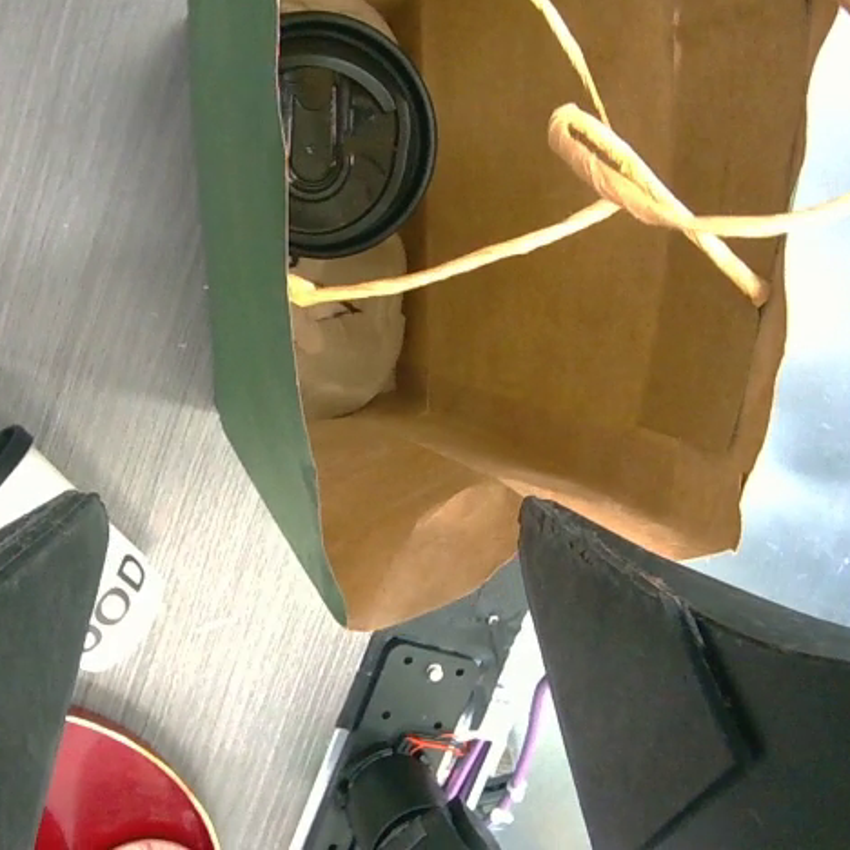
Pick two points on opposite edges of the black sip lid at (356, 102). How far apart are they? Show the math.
Real size ≈ 8.1 cm
Edge pixels: (352, 19), (365, 247)
Size in the image = √((365 − 352)² + (247 − 19)²) = 228 px
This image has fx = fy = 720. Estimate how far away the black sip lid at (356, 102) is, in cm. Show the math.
Distance = focal length × real size ÷ size in the image = 720 × 8.1 ÷ 228 = 25.6 cm
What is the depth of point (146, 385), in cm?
39.4
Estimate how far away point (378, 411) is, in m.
0.390
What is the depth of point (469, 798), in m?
0.509
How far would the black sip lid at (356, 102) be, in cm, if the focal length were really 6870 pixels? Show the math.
Distance = focal length × real size ÷ size in the image = 6870 × 8.1 ÷ 228 = 244.1 cm
